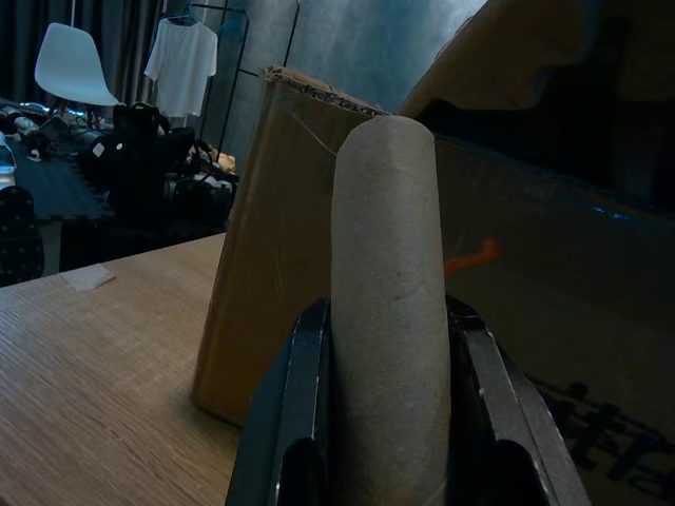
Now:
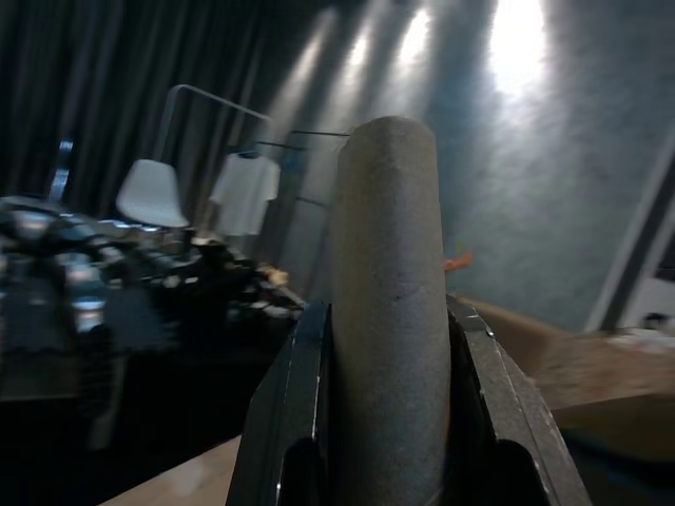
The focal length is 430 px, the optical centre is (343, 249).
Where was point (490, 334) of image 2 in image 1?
on the gripper
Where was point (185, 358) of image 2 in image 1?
[121, 229]
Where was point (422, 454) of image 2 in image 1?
on the gripper
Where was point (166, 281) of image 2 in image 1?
[90, 151]
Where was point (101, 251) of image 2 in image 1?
[14, 122]
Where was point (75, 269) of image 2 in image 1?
out of view
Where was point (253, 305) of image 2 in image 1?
[193, 177]
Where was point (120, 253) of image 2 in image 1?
[35, 124]
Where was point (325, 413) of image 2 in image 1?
on the gripper
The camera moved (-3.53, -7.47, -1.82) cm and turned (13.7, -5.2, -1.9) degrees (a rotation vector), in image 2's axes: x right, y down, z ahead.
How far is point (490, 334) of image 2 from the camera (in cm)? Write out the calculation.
Same point in image 1: it moves with the camera, so can't triangulate
Depth by eye: about 8.0 cm
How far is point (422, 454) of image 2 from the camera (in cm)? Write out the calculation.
Same point in image 1: it moves with the camera, so can't triangulate
Depth by eye: about 6.9 cm
